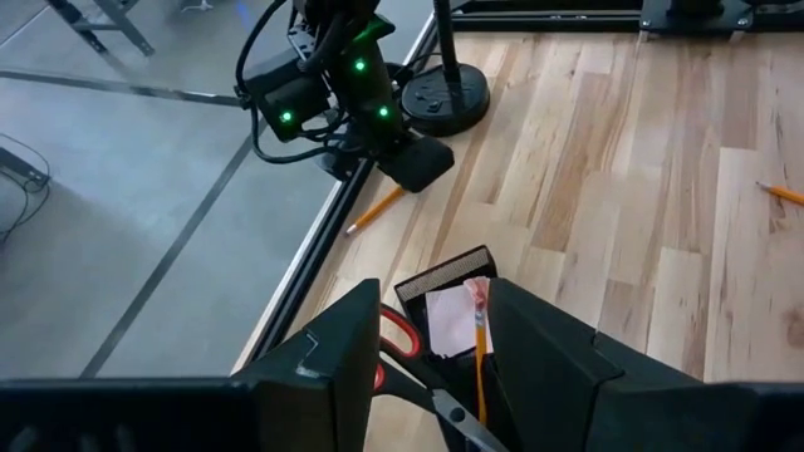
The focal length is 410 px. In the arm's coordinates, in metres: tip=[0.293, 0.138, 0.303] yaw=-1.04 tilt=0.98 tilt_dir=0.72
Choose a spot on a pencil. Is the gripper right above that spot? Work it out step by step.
Pencil: at (349, 231)
Spot straight below the gripper: (514, 445)
Offset right in the image: about -0.172 m
Offset up in the image: about 0.254 m
Image right, in the arm's axes = (cos(yaw), sin(yaw)) = (cos(-1.04), sin(-1.04)) = (0.506, -0.862)
Image up, in the arm's axes = (-sin(yaw), cos(yaw)) = (0.862, 0.506)
Move = offset right * image right + offset up * image up = -0.172 * (0.506, -0.862) + 0.254 * (0.862, 0.506) = (0.132, 0.277) m
Target = tip + move = (0.293, 0.138) + (0.132, 0.277) = (0.425, 0.415) m
Length of the move = sqrt(0.132^2 + 0.277^2) = 0.307 m
Lined up (within 0.02 m)? 0.307 >= 0.02, so no
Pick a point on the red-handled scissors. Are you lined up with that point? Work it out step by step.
Red-handled scissors: at (429, 396)
Spot straight below the gripper: (514, 445)
Offset right in the image: about -0.053 m
Offset up in the image: about 0.023 m
Image right, in the arm's axes = (cos(yaw), sin(yaw)) = (cos(-1.04), sin(-1.04)) = (0.506, -0.862)
Image up, in the arm's axes = (-sin(yaw), cos(yaw)) = (0.862, 0.506)
Move = offset right * image right + offset up * image up = -0.053 * (0.506, -0.862) + 0.023 * (0.862, 0.506) = (-0.007, 0.057) m
Target = tip + move = (0.293, 0.138) + (-0.007, 0.057) = (0.286, 0.195) m
Length of the move = sqrt((-0.007)^2 + 0.057^2) = 0.057 m
Lined up (within 0.02 m)? 0.057 >= 0.02, so no
